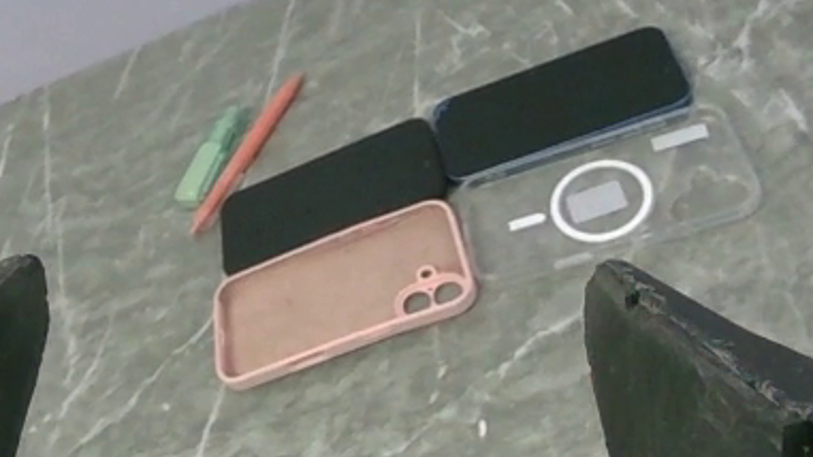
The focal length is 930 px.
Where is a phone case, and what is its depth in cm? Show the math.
Pixel: (380, 280)
Opposite edges: (216, 337), (464, 249)
Size in pixels = sqrt((464 - 216)^2 + (337 - 249)^2) = 263 px
True size ≈ 15.4 cm
Depth = focal length * true size / size in pixels = 930 * 15.4 / 263 = 54.5 cm
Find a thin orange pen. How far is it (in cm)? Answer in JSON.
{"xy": [291, 88], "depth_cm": 66.0}
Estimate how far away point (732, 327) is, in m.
0.110
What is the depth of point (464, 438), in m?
0.446
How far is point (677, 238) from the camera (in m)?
0.470
